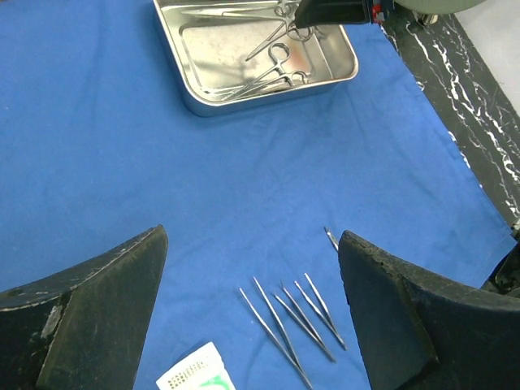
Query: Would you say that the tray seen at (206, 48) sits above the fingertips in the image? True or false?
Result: True
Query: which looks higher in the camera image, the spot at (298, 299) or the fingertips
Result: The fingertips
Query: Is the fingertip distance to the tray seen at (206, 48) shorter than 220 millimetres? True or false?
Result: False
